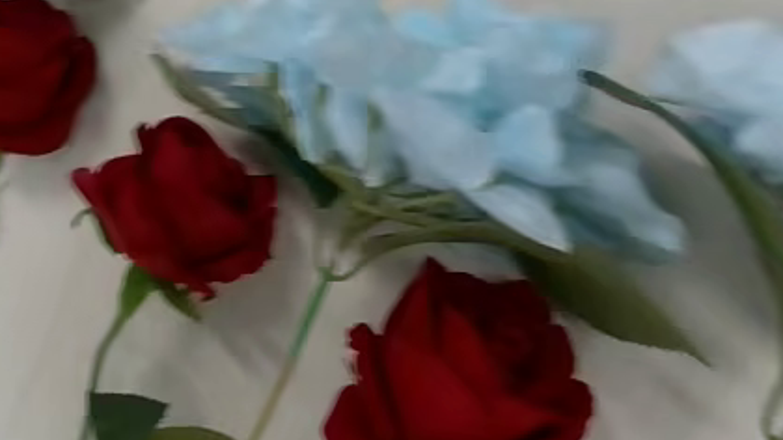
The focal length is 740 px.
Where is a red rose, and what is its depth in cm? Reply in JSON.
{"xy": [467, 388], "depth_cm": 22.6}
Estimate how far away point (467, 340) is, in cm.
23.0
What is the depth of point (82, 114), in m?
0.421
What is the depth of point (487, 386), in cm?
22.6
